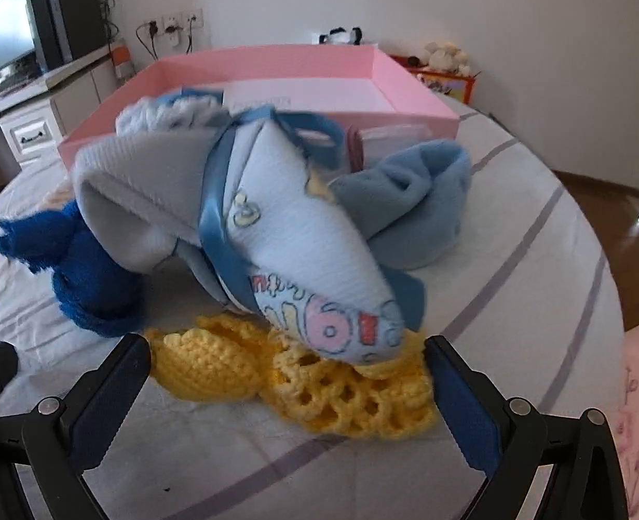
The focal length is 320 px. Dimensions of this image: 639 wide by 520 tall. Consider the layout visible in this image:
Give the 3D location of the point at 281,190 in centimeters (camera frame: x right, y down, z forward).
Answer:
(-1.1, -2.0, 8.9)

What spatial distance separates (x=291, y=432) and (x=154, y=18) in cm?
146.5

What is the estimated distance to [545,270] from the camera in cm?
16.0

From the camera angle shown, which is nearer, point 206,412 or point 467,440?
point 467,440

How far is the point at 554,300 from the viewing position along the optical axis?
0.14m

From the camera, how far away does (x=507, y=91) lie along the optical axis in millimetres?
1195

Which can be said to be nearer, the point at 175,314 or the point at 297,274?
the point at 297,274

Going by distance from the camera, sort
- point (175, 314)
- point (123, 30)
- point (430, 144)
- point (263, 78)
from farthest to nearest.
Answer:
1. point (123, 30)
2. point (263, 78)
3. point (430, 144)
4. point (175, 314)

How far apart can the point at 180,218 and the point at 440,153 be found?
0.430 ft

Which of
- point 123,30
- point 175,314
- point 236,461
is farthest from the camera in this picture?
point 123,30

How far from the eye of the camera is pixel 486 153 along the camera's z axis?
9.92 inches

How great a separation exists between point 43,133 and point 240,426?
1.17m

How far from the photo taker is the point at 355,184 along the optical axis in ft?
0.47

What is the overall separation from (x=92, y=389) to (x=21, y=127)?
1.22m

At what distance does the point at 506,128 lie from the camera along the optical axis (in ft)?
4.40

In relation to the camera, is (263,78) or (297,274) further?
(263,78)

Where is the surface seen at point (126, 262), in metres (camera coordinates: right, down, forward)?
(-0.073, 0.002, 0.106)

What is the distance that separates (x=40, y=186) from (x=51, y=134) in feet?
2.83

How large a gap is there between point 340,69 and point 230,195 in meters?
0.35

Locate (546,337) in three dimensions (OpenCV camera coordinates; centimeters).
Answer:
(11.7, 4.0, 12.9)

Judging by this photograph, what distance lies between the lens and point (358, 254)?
0.279 ft

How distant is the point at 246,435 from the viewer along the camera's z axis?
10.3 centimetres

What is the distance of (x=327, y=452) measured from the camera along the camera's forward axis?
10.0 cm
